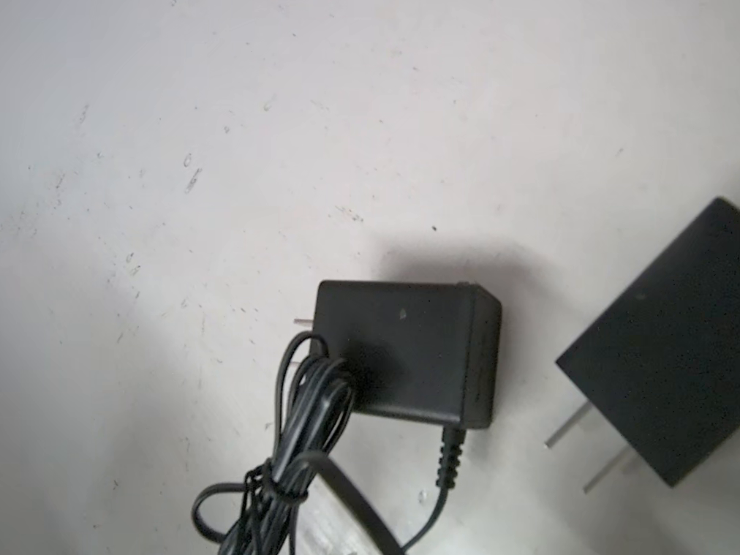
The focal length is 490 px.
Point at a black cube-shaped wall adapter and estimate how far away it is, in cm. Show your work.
Location: (414, 335)
Edge pixels: (327, 344), (496, 358)
Size in pixels = √((496 − 327)² + (358 − 344)²) = 170 px
Real size ≈ 4.8 cm
Distance from the camera = focal length × real size ÷ size in pixels = 490 × 4.8 ÷ 170 = 13.8 cm
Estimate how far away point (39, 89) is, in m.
0.275
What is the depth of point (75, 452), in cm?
21.2
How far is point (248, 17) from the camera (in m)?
0.213
